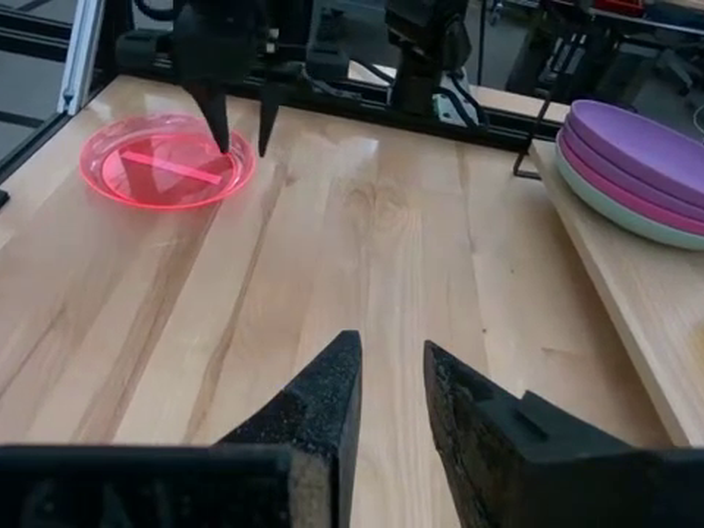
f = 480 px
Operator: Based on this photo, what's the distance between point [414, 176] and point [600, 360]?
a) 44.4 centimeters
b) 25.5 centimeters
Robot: b) 25.5 centimeters
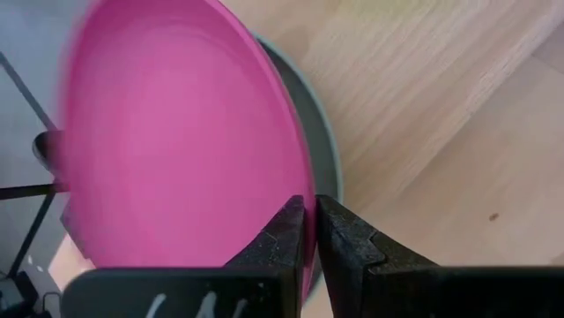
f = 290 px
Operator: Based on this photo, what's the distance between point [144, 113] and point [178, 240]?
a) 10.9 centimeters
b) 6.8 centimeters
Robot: b) 6.8 centimeters
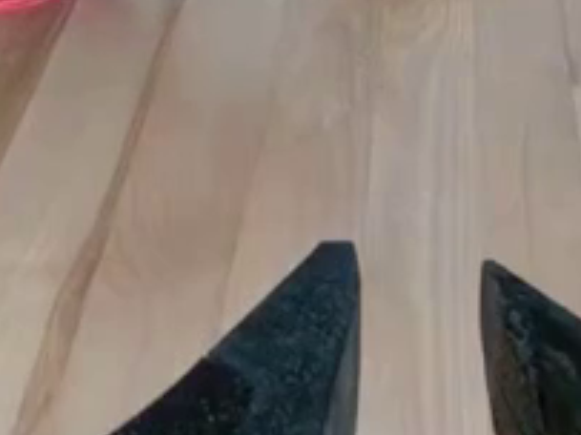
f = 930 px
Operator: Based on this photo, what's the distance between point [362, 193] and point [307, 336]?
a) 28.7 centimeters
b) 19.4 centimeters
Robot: a) 28.7 centimeters
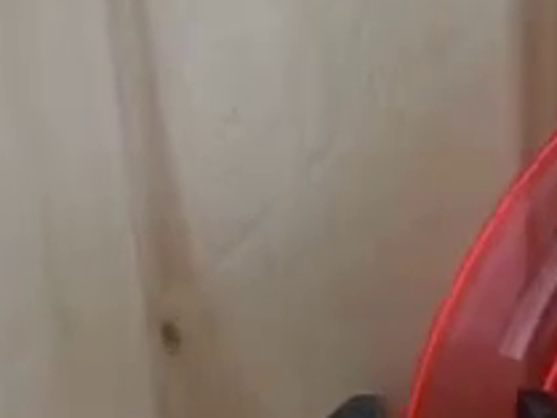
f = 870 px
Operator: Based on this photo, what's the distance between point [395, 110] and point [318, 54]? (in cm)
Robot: 1.0 centimeters.
